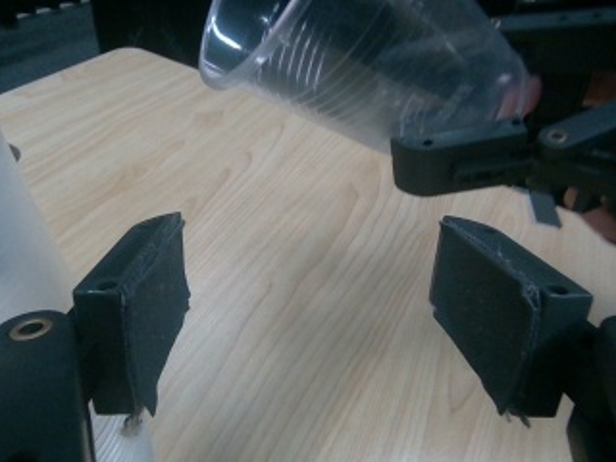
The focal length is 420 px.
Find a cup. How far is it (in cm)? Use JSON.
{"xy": [391, 68], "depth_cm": 11.2}
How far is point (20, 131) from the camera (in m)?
0.37
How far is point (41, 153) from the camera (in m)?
0.36
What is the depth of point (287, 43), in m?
0.10
